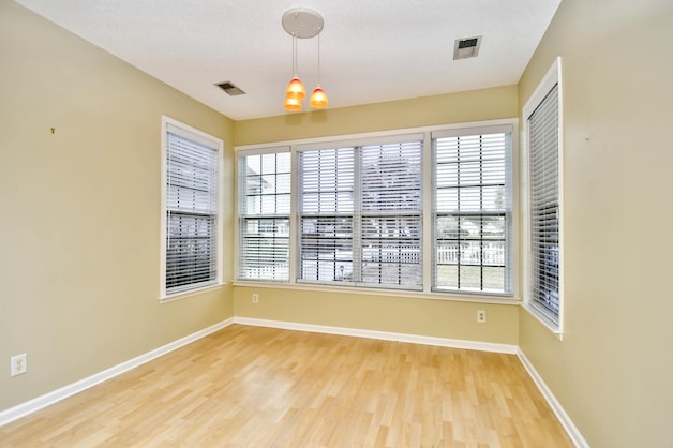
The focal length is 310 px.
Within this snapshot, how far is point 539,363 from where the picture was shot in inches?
103

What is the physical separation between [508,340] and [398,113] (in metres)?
2.86

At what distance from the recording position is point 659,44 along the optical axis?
1.23 meters

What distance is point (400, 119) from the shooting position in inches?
148

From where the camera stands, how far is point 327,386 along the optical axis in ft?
8.67

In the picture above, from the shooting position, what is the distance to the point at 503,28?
2.45 m

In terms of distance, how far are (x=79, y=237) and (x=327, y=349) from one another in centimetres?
255

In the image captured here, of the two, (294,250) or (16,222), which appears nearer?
(16,222)

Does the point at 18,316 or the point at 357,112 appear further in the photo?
the point at 357,112

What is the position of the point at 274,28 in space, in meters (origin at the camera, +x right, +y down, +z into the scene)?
(-0.49, -1.54, 2.43)

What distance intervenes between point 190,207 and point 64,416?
86.3 inches

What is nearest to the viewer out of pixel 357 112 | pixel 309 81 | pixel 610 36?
pixel 610 36

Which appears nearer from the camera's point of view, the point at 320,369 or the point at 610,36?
the point at 610,36

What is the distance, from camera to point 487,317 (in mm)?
3401

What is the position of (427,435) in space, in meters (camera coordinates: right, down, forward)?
(0.58, 1.37, 2.00)

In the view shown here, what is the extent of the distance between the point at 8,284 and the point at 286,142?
305 centimetres

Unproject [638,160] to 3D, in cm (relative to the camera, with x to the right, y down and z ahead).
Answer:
(132, -28, 136)

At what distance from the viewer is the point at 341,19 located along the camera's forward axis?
2.33 meters

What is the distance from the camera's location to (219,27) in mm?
2420

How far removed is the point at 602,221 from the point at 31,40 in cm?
391

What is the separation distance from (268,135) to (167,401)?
3288mm

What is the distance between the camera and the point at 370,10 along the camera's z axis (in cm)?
223

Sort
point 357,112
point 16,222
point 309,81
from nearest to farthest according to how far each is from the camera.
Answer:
point 16,222
point 309,81
point 357,112
